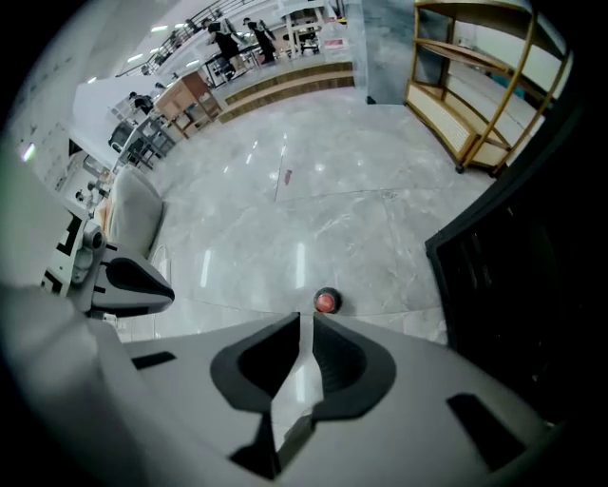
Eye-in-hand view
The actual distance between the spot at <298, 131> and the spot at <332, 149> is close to 0.306 meters.
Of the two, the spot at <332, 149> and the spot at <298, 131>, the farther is the spot at <298, 131>.
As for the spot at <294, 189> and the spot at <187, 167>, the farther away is the spot at <187, 167>.
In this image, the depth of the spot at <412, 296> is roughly 0.337 meters.
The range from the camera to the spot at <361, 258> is 0.410 meters.
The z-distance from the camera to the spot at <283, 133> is 0.758 meters.
